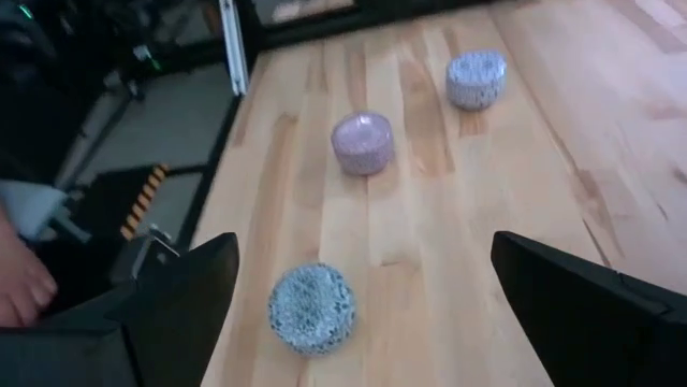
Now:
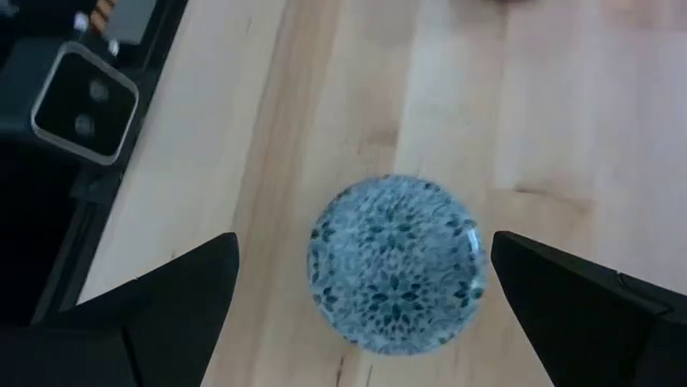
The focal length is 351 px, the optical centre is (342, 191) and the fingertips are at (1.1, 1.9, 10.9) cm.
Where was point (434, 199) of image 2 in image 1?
[323, 270]
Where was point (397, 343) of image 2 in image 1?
[310, 337]
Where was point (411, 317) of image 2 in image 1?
[314, 323]
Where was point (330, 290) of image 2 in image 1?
[278, 320]
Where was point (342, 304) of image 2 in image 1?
[284, 325]
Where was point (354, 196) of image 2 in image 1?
[287, 276]
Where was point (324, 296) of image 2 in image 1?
[275, 324]
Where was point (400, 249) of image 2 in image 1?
[308, 294]
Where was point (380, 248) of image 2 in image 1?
[300, 296]
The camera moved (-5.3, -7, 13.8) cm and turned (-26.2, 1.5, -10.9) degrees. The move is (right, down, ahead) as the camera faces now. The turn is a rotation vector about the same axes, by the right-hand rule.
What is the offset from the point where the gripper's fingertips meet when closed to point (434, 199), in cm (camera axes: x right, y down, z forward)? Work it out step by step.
In image 1: (323, 270)
Lens distortion: small
Corrected for the turn = (323, 270) rotated by (26.2, -1.5, 10.9) degrees = (314, 102)
Parallax in x = 314 - 434 = -120 px
Pixels from centre = 314 - 342 = -28 px
Depth = (focal length × move right - pixels from centre × move ahead) / parallax = (351 × (-5.3) - (-28) × 13.8) / (-120) = (-1860.3 - (-386.4)) / (-120) = -1473.9 / (-120) = 12.3 cm
Right of the camera = (x - centre x) × depth / focal length = (434 - 342) × 12.3 / 351 = 3.2 cm
Down from the camera = (y - centre y) × depth / focal length = (199 - 191) × 12.3 / 351 = 0.3 cm
Offset = (right, down, depth) - fingertips = (3.2, 0.3, 12.3) - (1.1, 1.9, 10.9) = (2.1, -1.6, 1.4) cm
Between the fingers? no
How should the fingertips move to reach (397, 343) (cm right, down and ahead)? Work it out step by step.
In image 1: (310, 337)
Lens distortion: small
Corrected for the turn = (310, 337) rotated by (26.2, -1.5, 10.9) degrees = (293, 161)
Parallax in y = 161 - 343 = -182 px
Pixels from centre = 161 - 191 = -30 px
Depth = (focal length × move down - pixels from centre × move ahead) / parallax = (351 × (-7) - (-30) × 13.8) / (-182) = (-2457 - (-414)) / (-182) = -2043 / (-182) = 11.2 cm
Right of the camera = (x - centre x) × depth / focal length = (397 - 342) × 11.2 / 351 = 1.8 cm
Down from the camera = (y - centre y) × depth / focal length = (343 - 191) × 11.2 / 351 = 4.9 cm
Offset = (right, down, depth) - fingertips = (1.8, 4.9, 11.2) - (1.1, 1.9, 10.9) = (0.7, 3.0, 0.3) cm
Between the fingers? no
